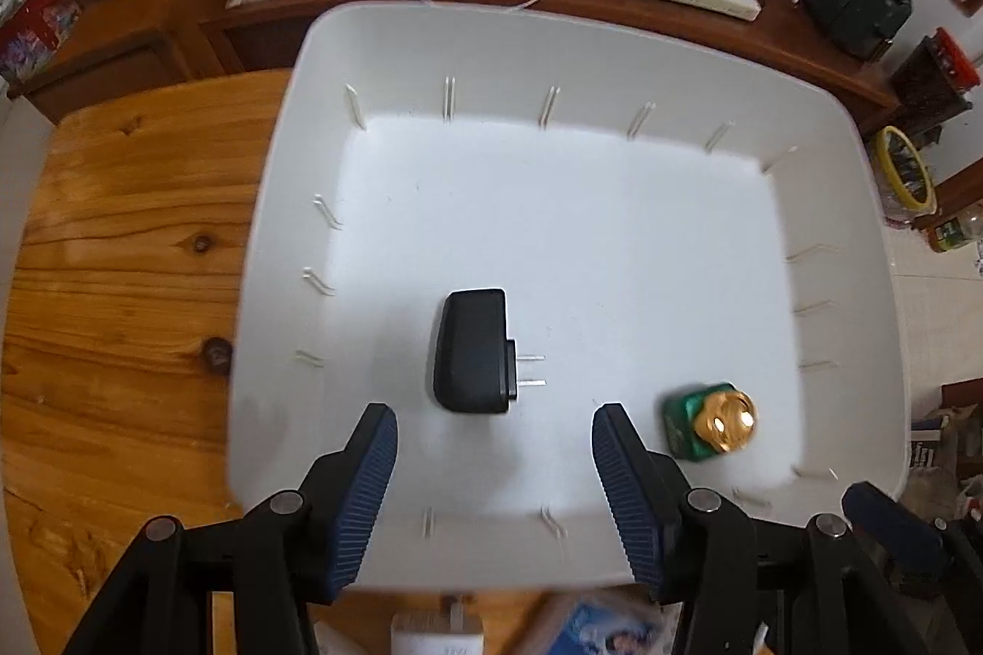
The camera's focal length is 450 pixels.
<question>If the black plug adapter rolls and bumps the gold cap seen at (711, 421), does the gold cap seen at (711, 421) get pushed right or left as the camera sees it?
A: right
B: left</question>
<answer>A</answer>
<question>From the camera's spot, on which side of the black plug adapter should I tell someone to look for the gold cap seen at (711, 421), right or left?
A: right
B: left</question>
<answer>A</answer>
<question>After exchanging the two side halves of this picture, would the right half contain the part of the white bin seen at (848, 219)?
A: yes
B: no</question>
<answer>B</answer>
